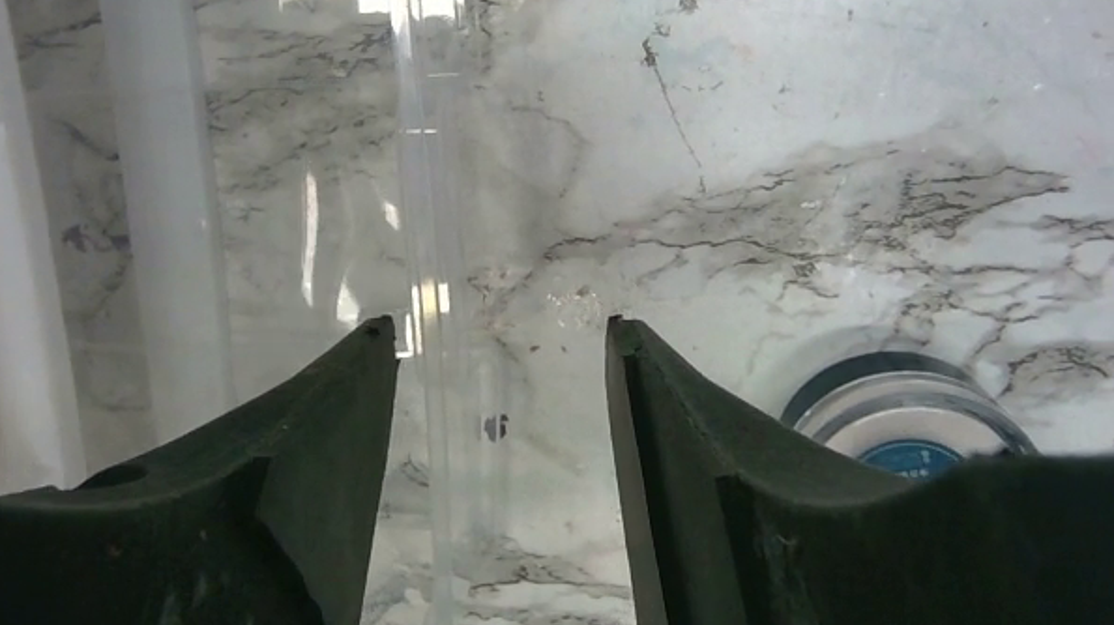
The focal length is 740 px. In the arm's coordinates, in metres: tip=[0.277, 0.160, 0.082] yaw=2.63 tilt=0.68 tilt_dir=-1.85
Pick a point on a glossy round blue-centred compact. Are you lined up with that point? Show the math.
Glossy round blue-centred compact: at (912, 425)
Spot straight below the gripper: (558, 261)
Offset right in the image: about 0.093 m
Offset up in the image: about -0.035 m
Image right, in the arm's axes = (cos(yaw), sin(yaw)) = (cos(2.63), sin(2.63)) = (-0.872, 0.490)
Image up, in the arm's axes = (-sin(yaw), cos(yaw)) = (-0.490, -0.872)
Move = offset right * image right + offset up * image up = 0.093 * (-0.872, 0.490) + (-0.035) * (-0.490, -0.872) = (-0.064, 0.076) m
New position = tip + move = (0.277, 0.160) + (-0.064, 0.076) = (0.213, 0.236) m
Length of the move = sqrt((-0.064)^2 + 0.076^2) = 0.099 m
Lined up (within 0.02 m)? 0.099 >= 0.02, so no
